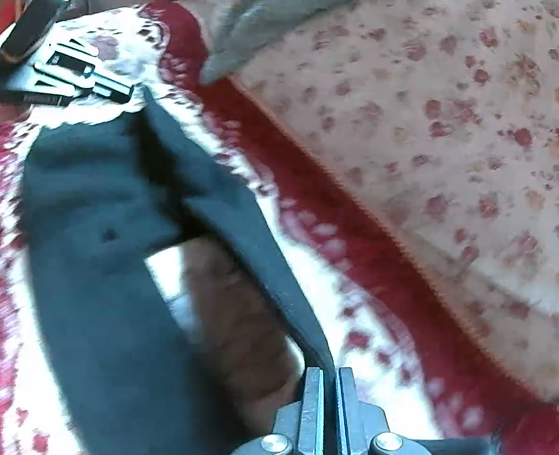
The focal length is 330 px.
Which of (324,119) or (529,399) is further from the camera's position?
(324,119)

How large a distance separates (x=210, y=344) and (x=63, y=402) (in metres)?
0.134

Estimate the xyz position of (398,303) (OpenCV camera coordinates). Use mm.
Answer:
(130, 81, 336)

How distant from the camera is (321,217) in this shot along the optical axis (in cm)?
40.8

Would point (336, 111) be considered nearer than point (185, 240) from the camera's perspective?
No

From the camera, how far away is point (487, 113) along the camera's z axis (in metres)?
0.323

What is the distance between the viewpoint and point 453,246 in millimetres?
335

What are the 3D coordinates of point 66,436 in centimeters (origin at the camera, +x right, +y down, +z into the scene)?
(-16.9, 14.2, 17.1)

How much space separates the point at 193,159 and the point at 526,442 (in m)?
0.462

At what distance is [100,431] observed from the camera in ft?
0.577

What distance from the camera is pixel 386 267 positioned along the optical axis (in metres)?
0.363

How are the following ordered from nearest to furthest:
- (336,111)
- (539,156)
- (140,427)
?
(140,427)
(539,156)
(336,111)

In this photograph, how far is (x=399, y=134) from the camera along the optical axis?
1.273 ft

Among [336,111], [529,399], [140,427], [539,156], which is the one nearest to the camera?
[140,427]

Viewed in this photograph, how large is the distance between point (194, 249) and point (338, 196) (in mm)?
206

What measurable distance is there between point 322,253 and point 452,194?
6.60 inches

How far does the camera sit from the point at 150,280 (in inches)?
10.74

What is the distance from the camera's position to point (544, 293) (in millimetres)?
261

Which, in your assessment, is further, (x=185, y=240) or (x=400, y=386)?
(x=185, y=240)

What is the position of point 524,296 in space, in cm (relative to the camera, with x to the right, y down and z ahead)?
(26.2, 6.2, 27.5)

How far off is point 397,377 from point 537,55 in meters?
0.417

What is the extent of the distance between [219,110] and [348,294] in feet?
1.380

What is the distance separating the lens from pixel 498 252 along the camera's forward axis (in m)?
0.301
